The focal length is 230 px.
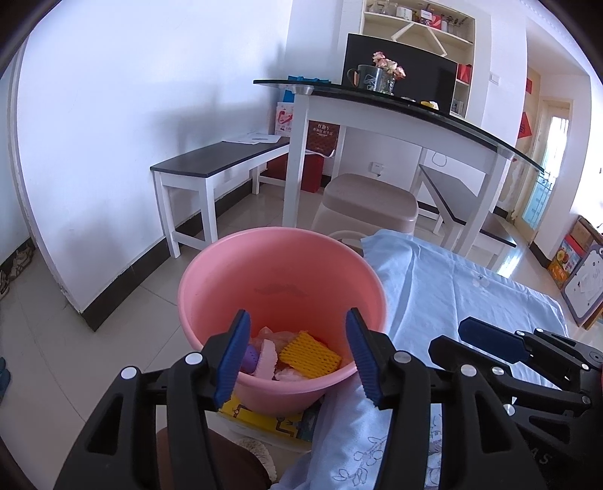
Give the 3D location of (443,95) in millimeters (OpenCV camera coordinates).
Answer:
(902, -1009, 992)

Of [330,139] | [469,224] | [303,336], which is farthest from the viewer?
[330,139]

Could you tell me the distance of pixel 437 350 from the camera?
11.1 centimetres

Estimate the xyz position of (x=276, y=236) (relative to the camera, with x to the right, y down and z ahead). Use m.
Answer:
(-0.034, -0.027, 0.325)

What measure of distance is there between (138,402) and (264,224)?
1.354m

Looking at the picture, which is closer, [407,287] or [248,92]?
[407,287]

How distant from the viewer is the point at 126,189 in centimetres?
66.4

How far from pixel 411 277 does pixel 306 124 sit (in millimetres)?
512

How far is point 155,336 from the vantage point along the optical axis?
0.680 meters

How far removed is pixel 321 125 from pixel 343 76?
1.385 feet

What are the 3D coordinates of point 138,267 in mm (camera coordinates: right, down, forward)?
(-691, 51, 816)

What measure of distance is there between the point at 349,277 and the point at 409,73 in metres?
1.479

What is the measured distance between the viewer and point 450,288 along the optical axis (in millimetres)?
320

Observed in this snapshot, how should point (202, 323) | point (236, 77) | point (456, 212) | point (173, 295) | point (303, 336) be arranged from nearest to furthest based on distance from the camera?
point (202, 323) < point (303, 336) < point (456, 212) < point (173, 295) < point (236, 77)

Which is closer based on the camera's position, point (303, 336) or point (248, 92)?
point (303, 336)

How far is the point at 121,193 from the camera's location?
2.122 feet

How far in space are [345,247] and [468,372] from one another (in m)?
0.250

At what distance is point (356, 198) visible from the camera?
0.588m

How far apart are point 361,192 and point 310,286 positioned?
38.0 cm

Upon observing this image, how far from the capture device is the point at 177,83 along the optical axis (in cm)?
66.4

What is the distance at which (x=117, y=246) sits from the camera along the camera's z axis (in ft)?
2.275

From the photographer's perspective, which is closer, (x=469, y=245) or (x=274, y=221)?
(x=469, y=245)

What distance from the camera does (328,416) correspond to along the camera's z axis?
202mm
